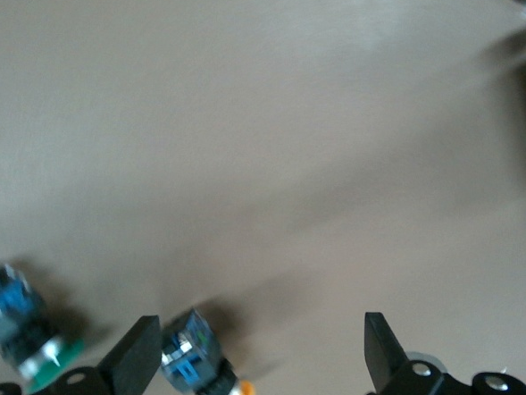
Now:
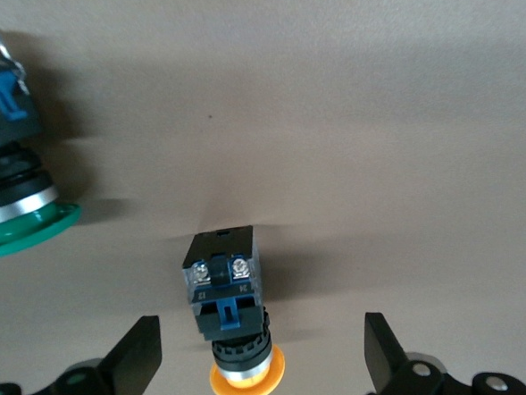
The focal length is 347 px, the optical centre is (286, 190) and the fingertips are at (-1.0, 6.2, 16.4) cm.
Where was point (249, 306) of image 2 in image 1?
[199, 363]
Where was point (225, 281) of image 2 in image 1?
[178, 353]
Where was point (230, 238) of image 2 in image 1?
[178, 322]
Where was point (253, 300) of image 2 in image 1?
[200, 358]
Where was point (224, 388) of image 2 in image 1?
out of view
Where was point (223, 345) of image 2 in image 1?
out of view
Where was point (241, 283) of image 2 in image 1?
[188, 350]
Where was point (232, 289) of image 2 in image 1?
[184, 356]
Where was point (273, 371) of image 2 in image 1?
out of view
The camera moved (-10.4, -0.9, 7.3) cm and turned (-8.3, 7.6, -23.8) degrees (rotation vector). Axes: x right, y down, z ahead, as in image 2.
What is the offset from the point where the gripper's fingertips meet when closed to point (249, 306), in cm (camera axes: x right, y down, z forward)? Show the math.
In image 1: (199, 363)
Lens distortion: small
Corrected for the turn = (199, 363) rotated by (8.3, -7.6, 23.8) degrees = (102, 255)
Shift in x = 102 - 249 = -147 px
Pixels from centre = 102 - 286 = -184 px
Depth = (focal length · move right - pixels from centre · move ahead) / shift = (347 · (-10.4) - (-184) · 7.3) / (-147) = (-3608.8 - (-1343.2)) / (-147) = -2265.6 / (-147) = 15.4 cm
Right of the camera = (x - centre x) · depth / focal length = (249 - 286) · 15.4 / 347 = -1.6 cm
Down from the camera = (y - centre y) · depth / focal length = (306 - 190) · 15.4 / 347 = 5.1 cm
From the fingertips = (right, down, depth) - fingertips = (-1.6, 5.1, 15.4) - (-1.0, 6.2, 16.4) = (-0.6, -1.1, -1.0) cm
Is that point where the fingertips would close? maybe
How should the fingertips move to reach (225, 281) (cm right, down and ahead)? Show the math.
In image 1: (178, 353)
Lens distortion: small
Corrected for the turn = (178, 353) rotated by (8.3, -7.6, 23.8) degrees = (84, 238)
Shift in x = 84 - 225 = -141 px
Pixels from centre = 84 - 286 = -202 px
Depth = (focal length · move right - pixels from centre · move ahead) / shift = (347 · (-10.4) - (-202) · 7.3) / (-141) = (-3608.8 - (-1474.6)) / (-141) = -2134.2 / (-141) = 15.1 cm
Right of the camera = (x - centre x) · depth / focal length = (225 - 286) · 15.1 / 347 = -2.7 cm
Down from the camera = (y - centre y) · depth / focal length = (281 - 190) · 15.1 / 347 = 4.0 cm
From the fingertips = (right, down, depth) - fingertips = (-2.7, 4.0, 15.1) - (-1.0, 6.2, 16.4) = (-1.7, -2.2, -1.3) cm
Is that point where the fingertips would close? no
